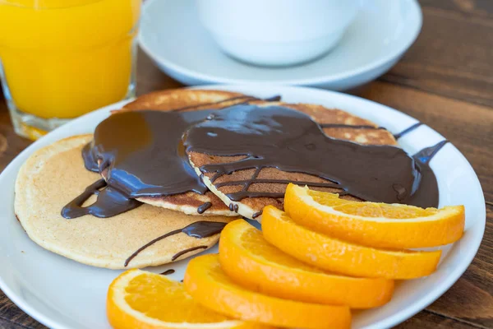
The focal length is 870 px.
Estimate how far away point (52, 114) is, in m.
0.534
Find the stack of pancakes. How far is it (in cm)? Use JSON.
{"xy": [163, 211], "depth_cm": 44.2}
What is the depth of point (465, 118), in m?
0.554
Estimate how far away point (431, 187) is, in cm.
45.3
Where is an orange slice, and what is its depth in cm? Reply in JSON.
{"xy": [343, 252], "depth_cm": 36.8}
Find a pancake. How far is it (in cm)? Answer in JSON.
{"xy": [93, 232], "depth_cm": 42.6}
